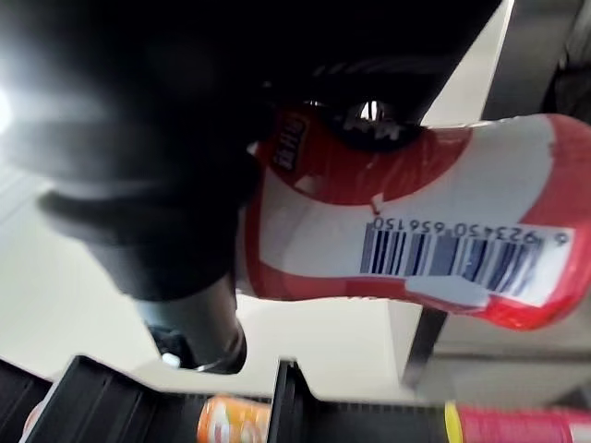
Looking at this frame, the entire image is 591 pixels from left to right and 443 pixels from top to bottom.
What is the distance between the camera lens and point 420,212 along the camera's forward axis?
0.07m

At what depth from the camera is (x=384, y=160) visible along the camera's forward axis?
2.90 inches

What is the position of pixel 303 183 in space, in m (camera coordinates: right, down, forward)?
(0.004, -0.013, 0.075)

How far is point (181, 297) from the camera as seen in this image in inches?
2.78

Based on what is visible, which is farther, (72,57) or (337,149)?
(337,149)

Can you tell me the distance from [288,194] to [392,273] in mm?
36

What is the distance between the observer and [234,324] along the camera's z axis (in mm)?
86

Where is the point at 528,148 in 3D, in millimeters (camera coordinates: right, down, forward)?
(58, -20, 67)

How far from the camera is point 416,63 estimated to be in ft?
0.22

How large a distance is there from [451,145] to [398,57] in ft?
0.08

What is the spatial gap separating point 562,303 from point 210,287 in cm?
8.4

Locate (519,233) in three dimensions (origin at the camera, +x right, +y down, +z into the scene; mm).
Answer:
(55, 0, 67)

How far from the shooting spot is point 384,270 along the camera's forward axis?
0.251 ft

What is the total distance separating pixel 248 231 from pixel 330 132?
0.115 feet

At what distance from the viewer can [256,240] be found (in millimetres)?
77

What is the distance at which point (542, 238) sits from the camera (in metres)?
0.07

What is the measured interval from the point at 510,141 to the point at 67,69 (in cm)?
9.0

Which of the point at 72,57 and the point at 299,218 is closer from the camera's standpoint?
the point at 72,57

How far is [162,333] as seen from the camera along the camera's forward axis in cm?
7.8

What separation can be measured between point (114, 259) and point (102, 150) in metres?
0.03
